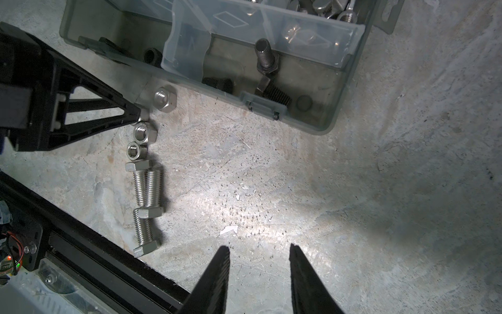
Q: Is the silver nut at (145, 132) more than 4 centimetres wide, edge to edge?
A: No
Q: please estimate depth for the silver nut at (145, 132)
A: 21.7 centimetres
